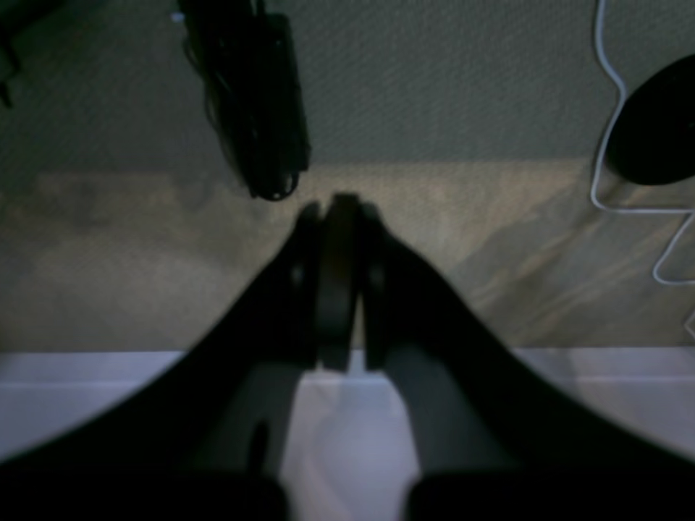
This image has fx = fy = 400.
How far away from the viewer does the black round stand at (683, 115) sit?
(A) 3.720 m (B) 1.996 m (C) 1.071 m (D) 0.574 m
D
What distance separates the spot at (587, 82) from the camera?
(A) 2.044 m (B) 0.283 m (C) 0.547 m (D) 1.057 m
C
distance the spot at (535, 231) and the black round stand at (683, 115)
(A) 0.769 m (B) 0.463 m (C) 1.277 m (D) 0.279 m
D
How far would I have to move to get from the spot at (587, 82) to the spot at (346, 64) in a straight line?
(A) 0.703 m (B) 1.016 m (C) 0.337 m (D) 0.487 m
C
